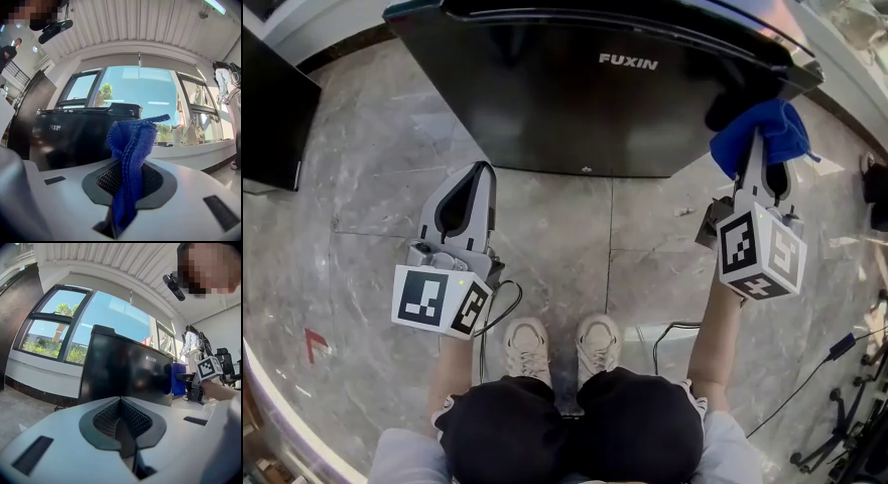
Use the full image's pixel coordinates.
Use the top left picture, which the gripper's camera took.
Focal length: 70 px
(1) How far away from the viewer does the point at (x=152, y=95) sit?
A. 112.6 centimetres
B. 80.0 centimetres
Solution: A. 112.6 centimetres
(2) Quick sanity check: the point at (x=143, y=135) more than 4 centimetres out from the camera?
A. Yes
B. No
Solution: A. Yes
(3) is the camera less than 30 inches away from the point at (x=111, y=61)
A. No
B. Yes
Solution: A. No
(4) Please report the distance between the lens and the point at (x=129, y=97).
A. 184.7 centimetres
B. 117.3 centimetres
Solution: B. 117.3 centimetres
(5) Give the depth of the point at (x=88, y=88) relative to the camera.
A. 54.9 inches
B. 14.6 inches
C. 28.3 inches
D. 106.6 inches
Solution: A. 54.9 inches
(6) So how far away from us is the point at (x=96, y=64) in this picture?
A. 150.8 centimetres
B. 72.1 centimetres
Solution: A. 150.8 centimetres
